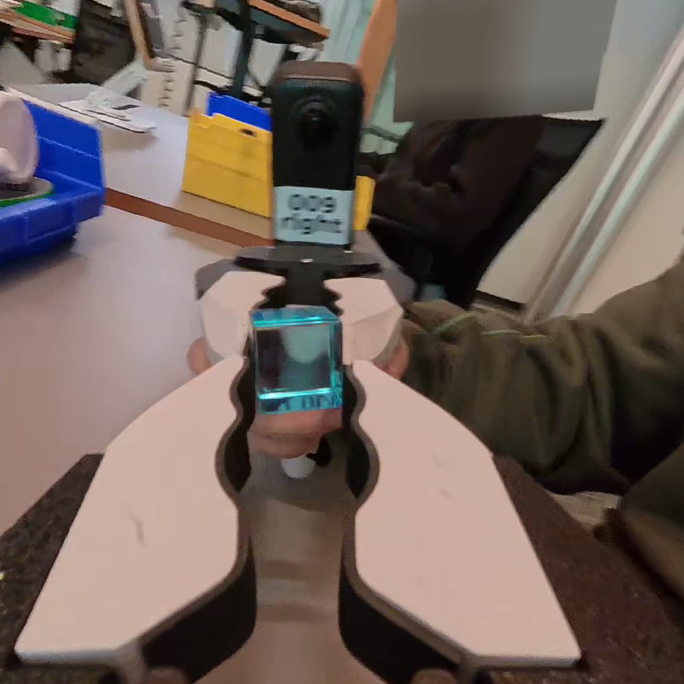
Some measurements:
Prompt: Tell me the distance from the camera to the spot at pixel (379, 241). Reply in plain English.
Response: From where the picture was taken, the spot at pixel (379, 241) is about 114.5 centimeters away.

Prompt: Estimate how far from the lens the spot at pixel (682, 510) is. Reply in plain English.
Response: From the lens, the spot at pixel (682, 510) is about 33.7 centimeters away.

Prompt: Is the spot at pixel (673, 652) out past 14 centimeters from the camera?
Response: no

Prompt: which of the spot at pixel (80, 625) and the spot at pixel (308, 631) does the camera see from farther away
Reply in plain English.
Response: Between the spot at pixel (80, 625) and the spot at pixel (308, 631), the one lying at greater depth is the spot at pixel (308, 631).

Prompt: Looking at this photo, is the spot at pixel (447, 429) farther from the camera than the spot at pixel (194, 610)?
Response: yes

